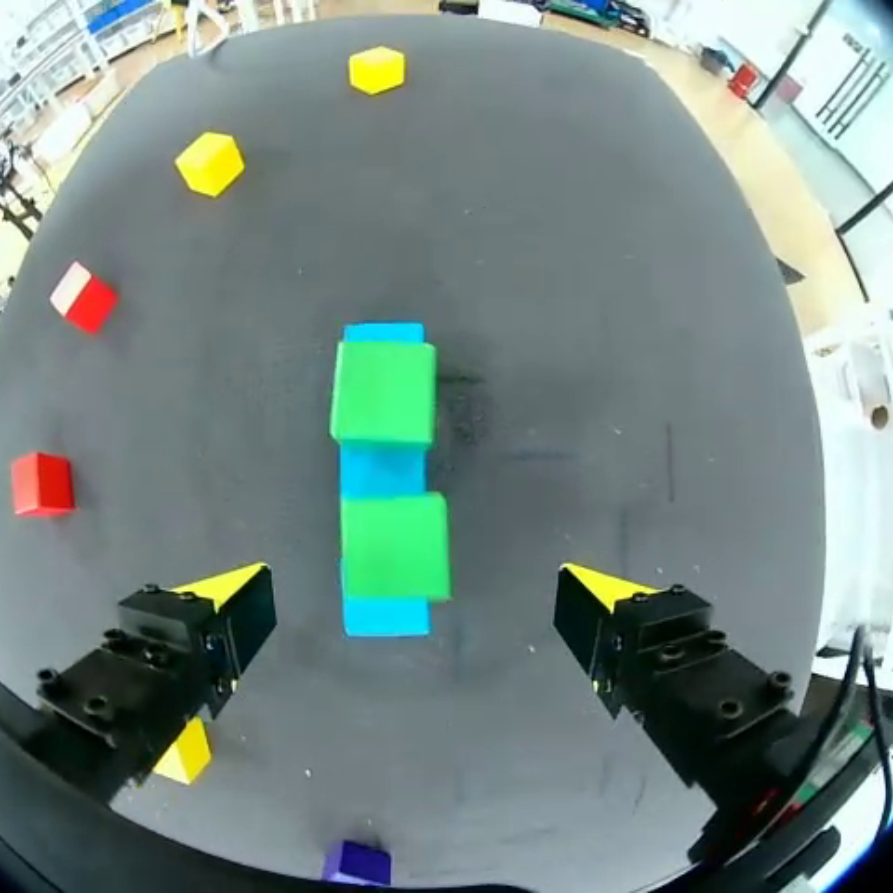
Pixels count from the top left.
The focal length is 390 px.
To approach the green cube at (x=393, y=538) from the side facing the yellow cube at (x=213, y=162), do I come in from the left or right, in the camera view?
Left
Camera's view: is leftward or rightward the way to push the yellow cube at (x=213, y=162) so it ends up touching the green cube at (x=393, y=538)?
Rightward
